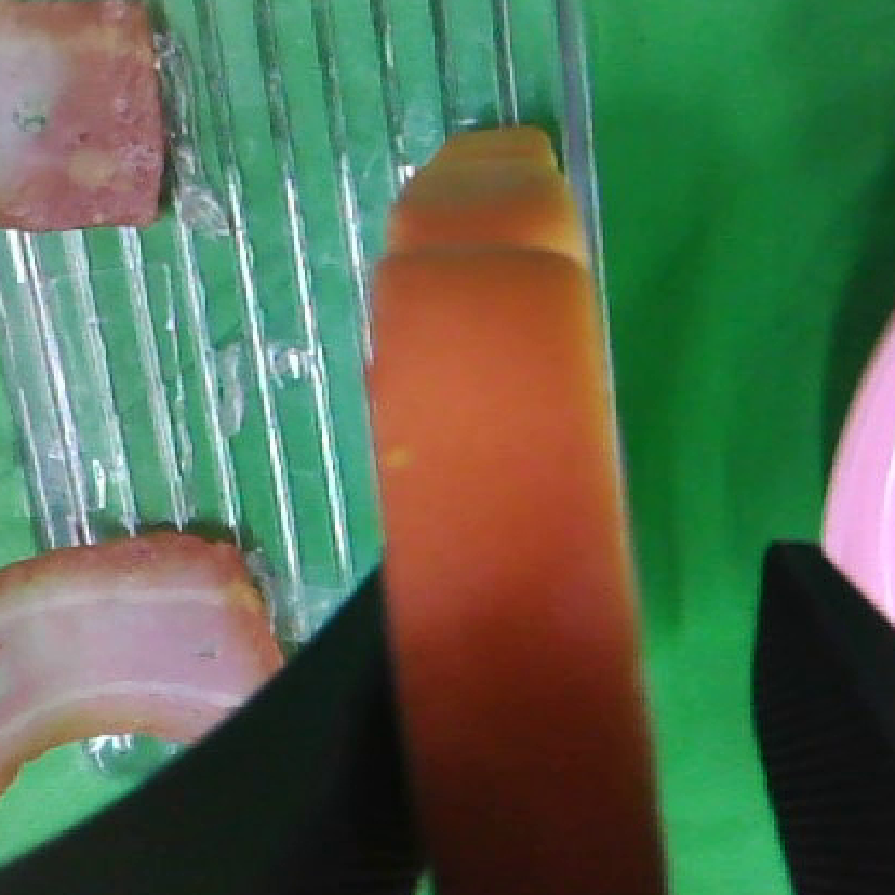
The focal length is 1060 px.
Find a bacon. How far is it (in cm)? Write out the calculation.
Pixel: (33, 104)
Endpoints: (35, 1), (35, 230)
Size in pixels = 230 − 1 = 229 px
Actual size ≈ 4.3 cm
Distance = focal length × actual size / size in pixels = 1060 × 4.3 / 229 = 19.9 cm
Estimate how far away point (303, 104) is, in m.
0.203
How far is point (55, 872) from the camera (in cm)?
6.3
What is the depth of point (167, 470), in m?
0.222
